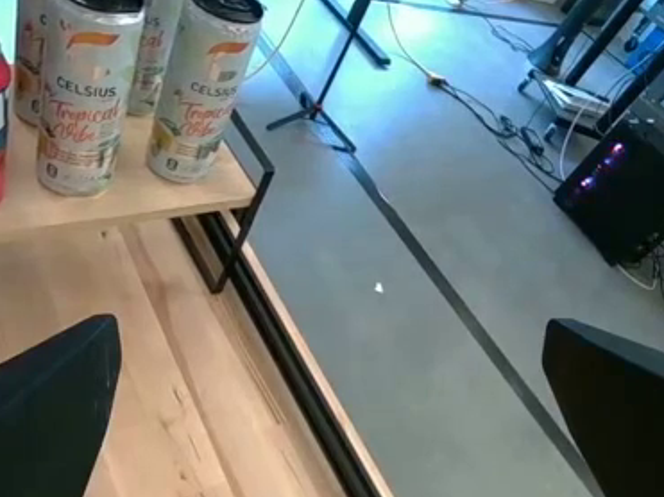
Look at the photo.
1. is pixel (274,63) nearer to camera compared to pixel (521,42)
Answer yes or no.
yes
2. Estimate the extra distance from the camera to pixel (502,254) compared with pixel (224,269). Use m.
1.85
3. Which of pixel (555,13) and pixel (550,471) is at the front, depth-wise?
pixel (550,471)
4. From where this photo was taken, how far away is pixel (473,97), in m?
3.44
